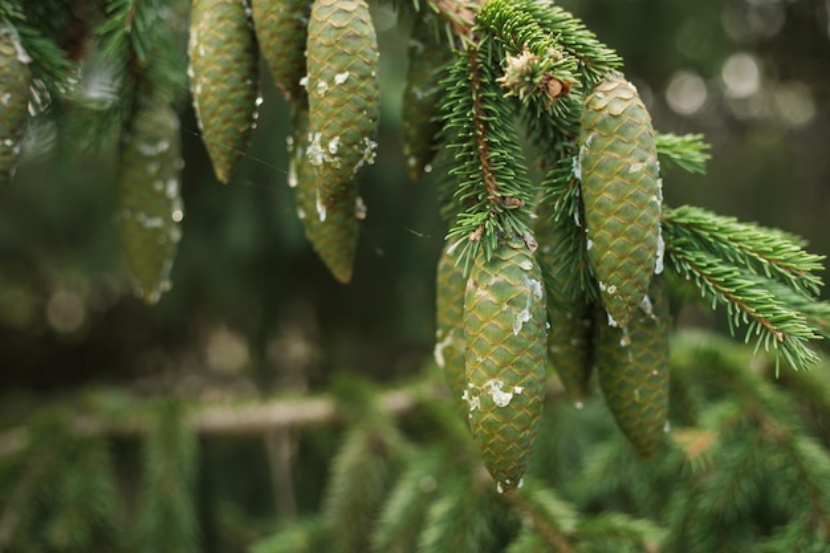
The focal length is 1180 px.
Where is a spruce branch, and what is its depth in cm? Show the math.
Location: (483, 157)
Opposite edges: (472, 45), (491, 255)
Apparent span = √((491 − 472)² + (255 − 45)²) = 211 px
Actual span ≈ 9.2 cm
Distance from the camera = focal length × actual span ÷ apparent span = 1180 × 9.2 ÷ 211 = 51.5 cm
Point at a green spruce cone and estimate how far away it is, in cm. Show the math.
Location: (619, 194)
Opposite edges: (614, 74), (625, 324)
Apparent span = √((625 − 614)² + (324 − 74)²) = 250 px
Actual span ≈ 10.3 cm
Distance from the camera = focal length × actual span ÷ apparent span = 1180 × 10.3 ÷ 250 = 48.6 cm
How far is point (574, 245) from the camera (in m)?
0.539
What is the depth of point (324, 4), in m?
0.504
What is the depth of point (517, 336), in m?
0.475
